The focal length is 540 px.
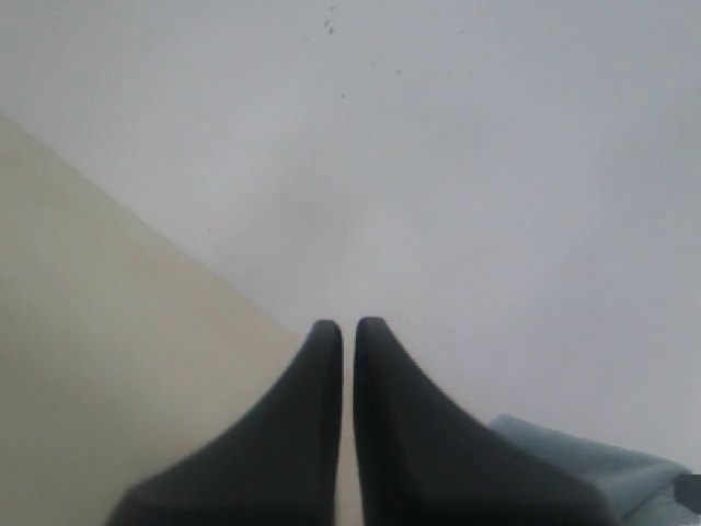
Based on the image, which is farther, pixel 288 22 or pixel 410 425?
pixel 288 22

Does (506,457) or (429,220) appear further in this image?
(429,220)

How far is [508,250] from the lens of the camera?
590mm

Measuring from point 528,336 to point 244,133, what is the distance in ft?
1.28

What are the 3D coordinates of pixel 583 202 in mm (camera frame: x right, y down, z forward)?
(247, -38, 572)

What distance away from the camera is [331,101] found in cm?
55.1

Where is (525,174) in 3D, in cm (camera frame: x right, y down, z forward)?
(18.5, -6.7, 56.5)

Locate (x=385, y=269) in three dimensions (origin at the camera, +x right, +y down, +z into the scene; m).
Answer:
(0.041, 0.034, 0.599)

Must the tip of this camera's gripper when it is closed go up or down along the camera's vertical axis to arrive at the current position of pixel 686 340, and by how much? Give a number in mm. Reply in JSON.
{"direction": "down", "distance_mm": 83}

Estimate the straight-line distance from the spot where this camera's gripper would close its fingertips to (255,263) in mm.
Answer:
494

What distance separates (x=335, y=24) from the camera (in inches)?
21.08

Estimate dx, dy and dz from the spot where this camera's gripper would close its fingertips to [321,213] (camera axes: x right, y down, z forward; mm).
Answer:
(-31, -59, 463)

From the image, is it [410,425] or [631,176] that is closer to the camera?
[410,425]

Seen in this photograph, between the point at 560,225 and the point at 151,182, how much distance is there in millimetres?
440

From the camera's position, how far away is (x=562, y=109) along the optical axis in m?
0.55

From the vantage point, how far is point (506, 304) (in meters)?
0.61

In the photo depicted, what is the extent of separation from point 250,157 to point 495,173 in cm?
25.8

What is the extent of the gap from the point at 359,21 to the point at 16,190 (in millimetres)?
358

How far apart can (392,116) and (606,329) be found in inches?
13.40

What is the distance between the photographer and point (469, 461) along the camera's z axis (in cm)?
6.3

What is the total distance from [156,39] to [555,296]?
501 millimetres

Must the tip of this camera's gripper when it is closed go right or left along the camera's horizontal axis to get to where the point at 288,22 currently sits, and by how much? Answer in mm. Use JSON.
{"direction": "left", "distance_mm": 61}

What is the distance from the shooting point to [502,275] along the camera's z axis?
598 millimetres

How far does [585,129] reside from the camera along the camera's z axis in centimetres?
55.1

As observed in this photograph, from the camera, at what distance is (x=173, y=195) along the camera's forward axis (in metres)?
0.58
